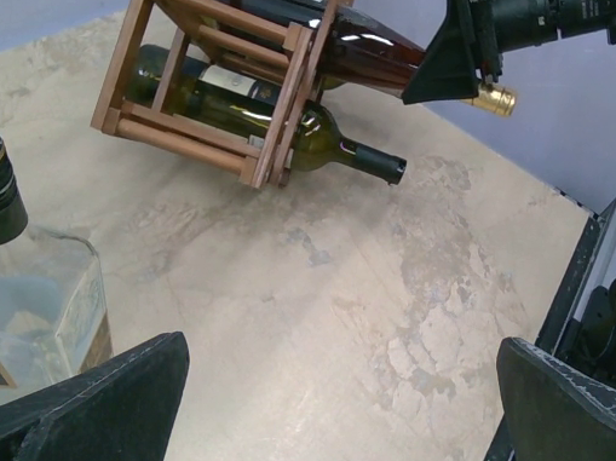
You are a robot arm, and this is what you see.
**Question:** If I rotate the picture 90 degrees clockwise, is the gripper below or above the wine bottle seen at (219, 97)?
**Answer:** below

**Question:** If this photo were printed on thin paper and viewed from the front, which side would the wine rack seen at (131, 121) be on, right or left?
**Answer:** left

